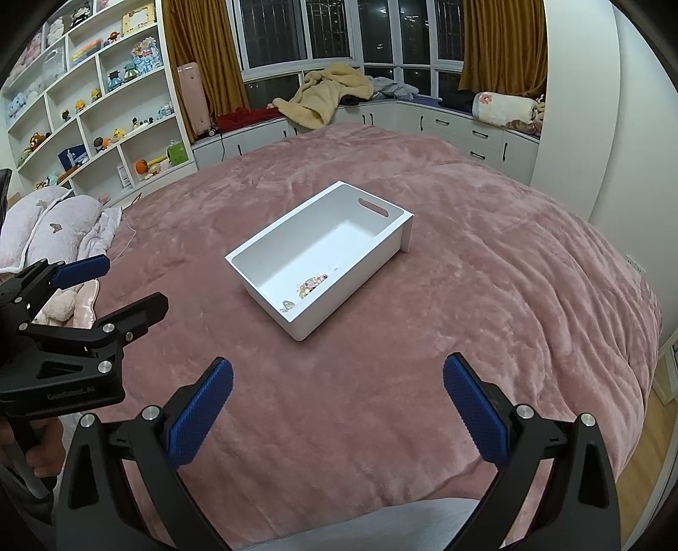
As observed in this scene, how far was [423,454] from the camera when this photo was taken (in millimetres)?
256

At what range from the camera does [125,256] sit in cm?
59.9

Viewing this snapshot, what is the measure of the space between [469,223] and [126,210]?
144.7 centimetres

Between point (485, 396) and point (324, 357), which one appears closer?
point (485, 396)

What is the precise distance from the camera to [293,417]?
1.047 ft

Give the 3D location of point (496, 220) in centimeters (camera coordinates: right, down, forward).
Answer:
(40.0, -15.4, 56.3)

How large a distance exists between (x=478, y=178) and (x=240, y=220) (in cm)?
74.1

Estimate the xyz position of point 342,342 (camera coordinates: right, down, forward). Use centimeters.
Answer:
(0.5, 9.4, 39.5)

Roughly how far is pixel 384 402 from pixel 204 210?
74.1 cm

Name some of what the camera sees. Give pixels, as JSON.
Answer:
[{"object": "cushioned window seat", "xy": [429, 103]}]

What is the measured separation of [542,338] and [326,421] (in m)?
0.37

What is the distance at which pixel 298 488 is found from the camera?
245 millimetres

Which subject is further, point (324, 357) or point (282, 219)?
point (282, 219)

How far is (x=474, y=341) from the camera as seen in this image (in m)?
0.35

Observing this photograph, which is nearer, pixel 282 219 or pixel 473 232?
pixel 282 219

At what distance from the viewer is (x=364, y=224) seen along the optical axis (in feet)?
1.83

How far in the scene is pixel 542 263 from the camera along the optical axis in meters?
0.43

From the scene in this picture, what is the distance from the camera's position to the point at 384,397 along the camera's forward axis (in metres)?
0.32
